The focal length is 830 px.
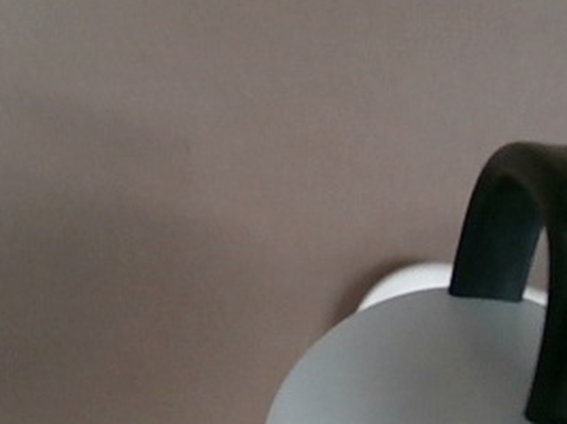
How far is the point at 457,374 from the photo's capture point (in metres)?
0.134

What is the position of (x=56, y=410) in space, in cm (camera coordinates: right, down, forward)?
(-9.7, 8.5, 34.7)

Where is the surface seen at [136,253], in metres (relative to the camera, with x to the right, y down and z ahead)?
(-0.060, 0.018, 0.342)

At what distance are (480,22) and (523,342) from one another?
22.5 centimetres

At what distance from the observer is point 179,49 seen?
33.5 cm

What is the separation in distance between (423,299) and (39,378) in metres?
0.223

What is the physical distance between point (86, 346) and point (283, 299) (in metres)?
0.085

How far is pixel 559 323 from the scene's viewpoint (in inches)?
4.29

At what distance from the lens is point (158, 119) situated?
0.337m

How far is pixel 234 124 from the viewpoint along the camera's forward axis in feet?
1.114

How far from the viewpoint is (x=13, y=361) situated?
1.127 feet

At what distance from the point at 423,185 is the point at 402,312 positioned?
185 mm

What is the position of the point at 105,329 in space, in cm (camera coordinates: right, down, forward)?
(-7.5, 5.0, 34.5)

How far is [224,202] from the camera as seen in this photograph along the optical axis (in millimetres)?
343

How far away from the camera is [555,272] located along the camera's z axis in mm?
113

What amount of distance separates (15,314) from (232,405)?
3.87 inches

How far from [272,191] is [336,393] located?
7.85 inches

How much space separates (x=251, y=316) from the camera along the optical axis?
0.349 metres
